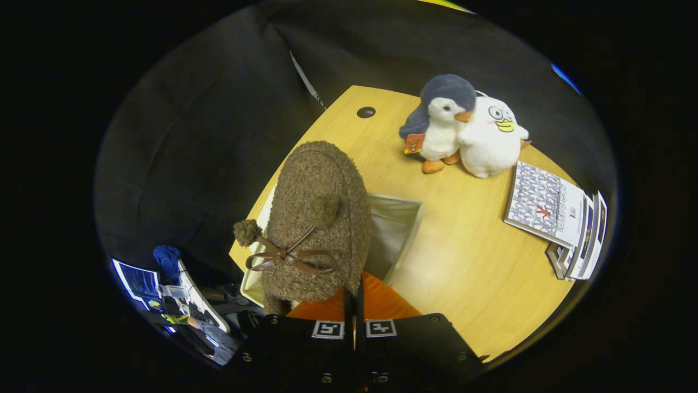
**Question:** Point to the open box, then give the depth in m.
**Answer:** (401, 228), 0.34 m

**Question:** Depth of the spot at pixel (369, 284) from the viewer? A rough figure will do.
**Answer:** 0.12 m

